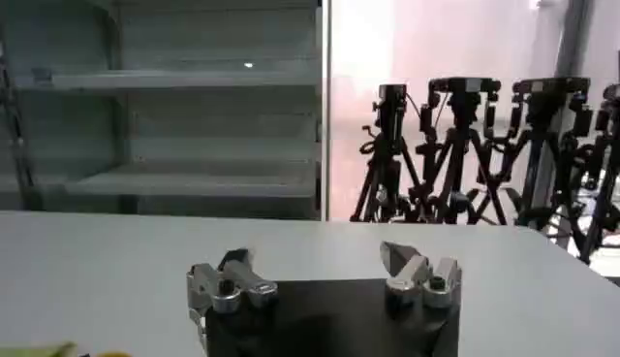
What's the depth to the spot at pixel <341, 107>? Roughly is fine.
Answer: The camera is 140 cm from the spot at pixel <341, 107>.
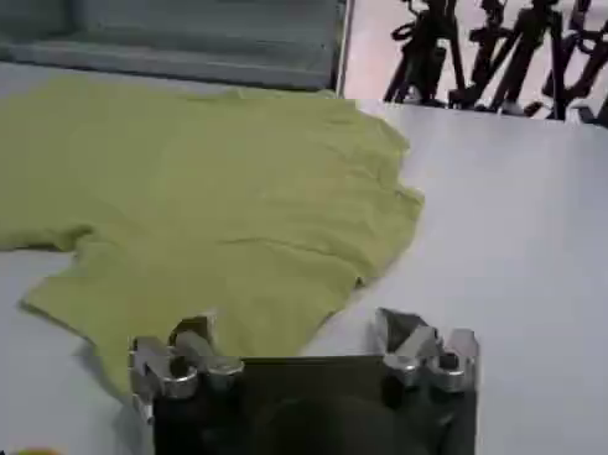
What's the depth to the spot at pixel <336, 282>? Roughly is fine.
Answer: The camera is 26 cm from the spot at pixel <336, 282>.
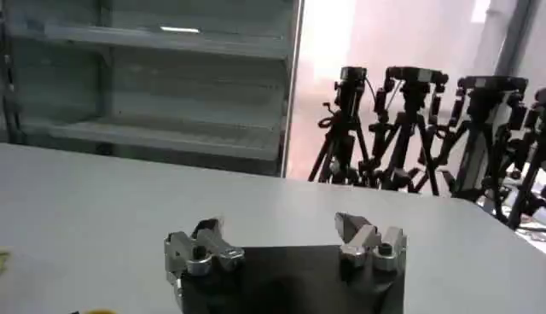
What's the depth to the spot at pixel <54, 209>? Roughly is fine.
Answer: The camera is 39 cm from the spot at pixel <54, 209>.
